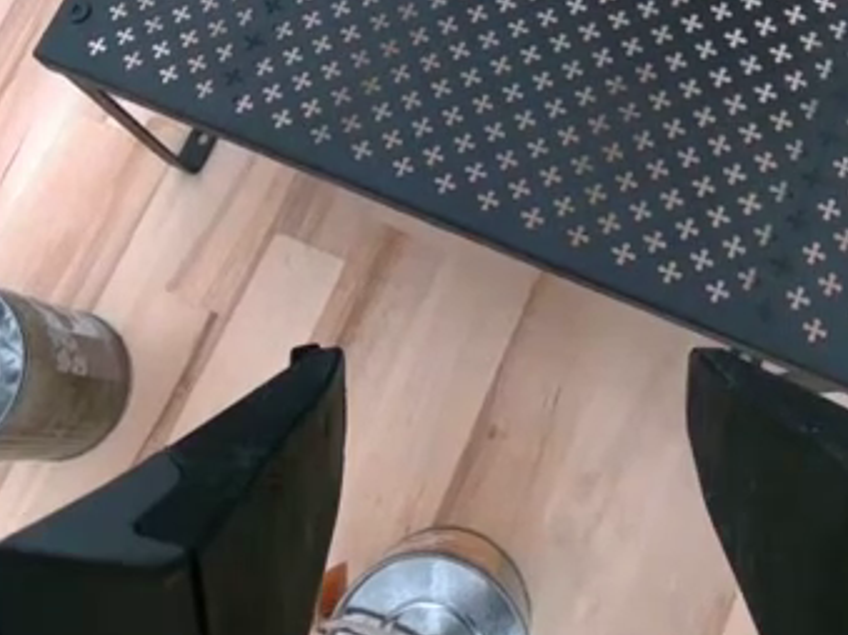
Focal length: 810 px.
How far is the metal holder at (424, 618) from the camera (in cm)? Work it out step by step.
True size ≈ 7.0 cm
Opposite edges: (336, 608), (529, 608)
Apparent size = 529 - 336 = 193 px
Distance from the camera = focal length * true size / apparent size = 810 * 7.0 / 193 = 29.4 cm
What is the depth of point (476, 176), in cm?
27.8
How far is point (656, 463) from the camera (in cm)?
38.1
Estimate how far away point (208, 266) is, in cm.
42.5
